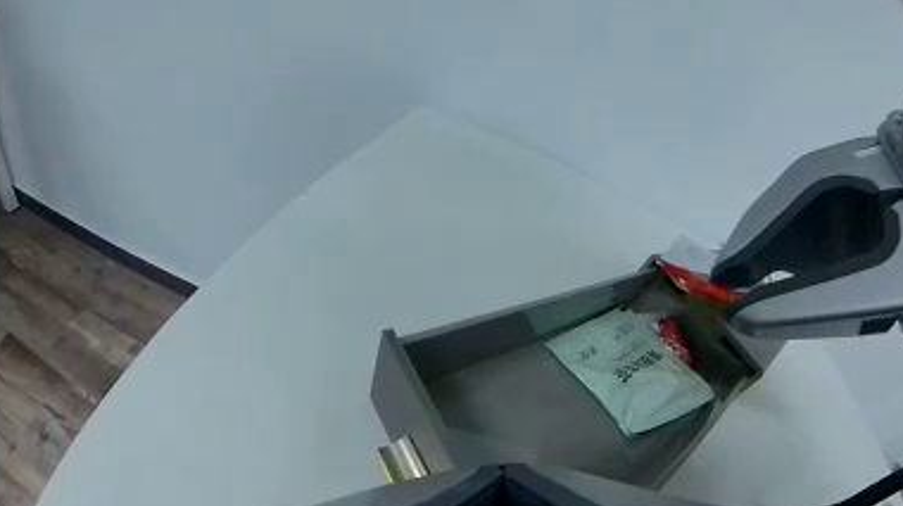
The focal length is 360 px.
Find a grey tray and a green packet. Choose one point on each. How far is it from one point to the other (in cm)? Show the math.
Grey tray: at (450, 383), depth ≈ 18.8 cm
Green packet: at (633, 374), depth ≈ 22.6 cm
Gap in the image plane ≈ 11.5 cm
Depth gap = 22.6 − 18.8 = 3.8 cm
Total distance = √(gap in the image plane² + depth gap²) = √(11.5² + 3.8²) = 12.1 cm
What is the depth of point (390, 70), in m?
0.49
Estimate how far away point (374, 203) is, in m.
0.28
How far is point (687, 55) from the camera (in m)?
0.43
